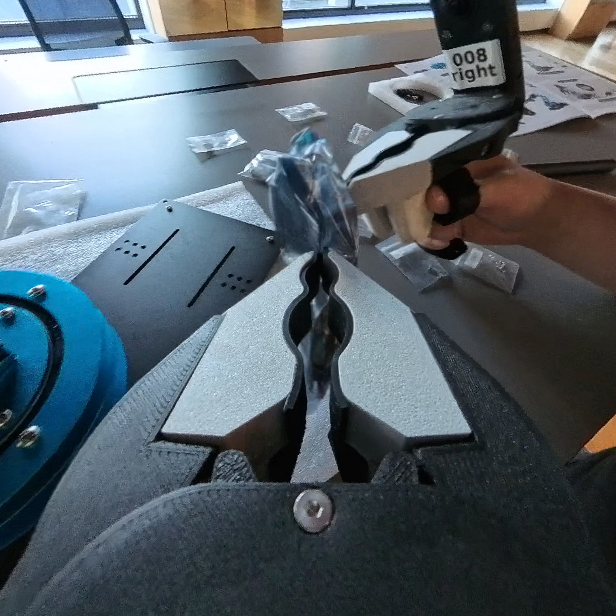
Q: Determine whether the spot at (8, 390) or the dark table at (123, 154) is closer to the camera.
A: spot at (8, 390)
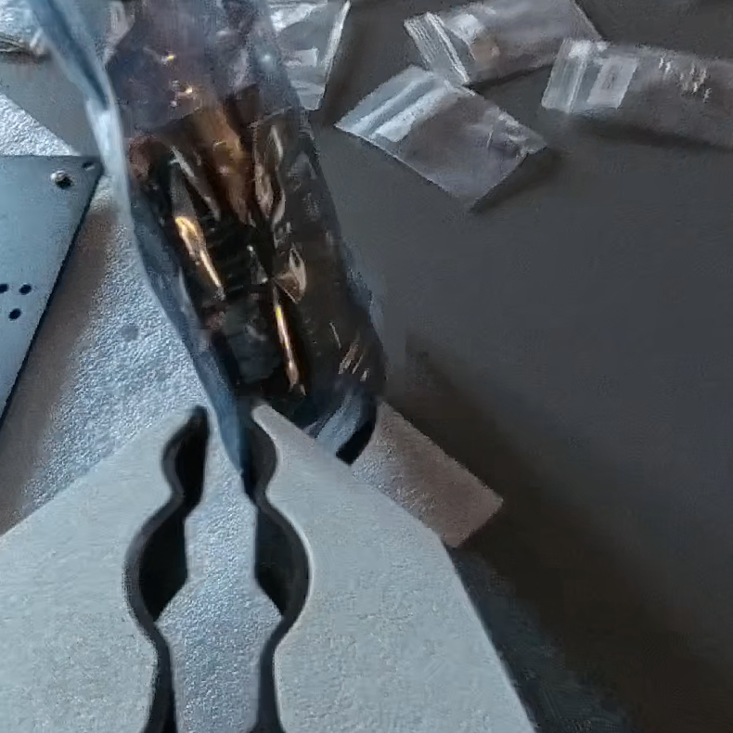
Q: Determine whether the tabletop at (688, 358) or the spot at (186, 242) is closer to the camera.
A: spot at (186, 242)
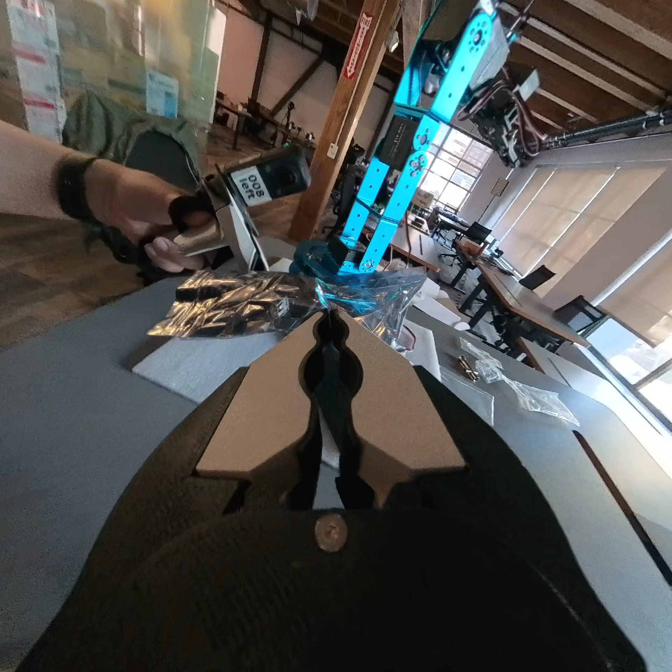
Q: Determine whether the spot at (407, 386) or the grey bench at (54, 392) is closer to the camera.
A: spot at (407, 386)
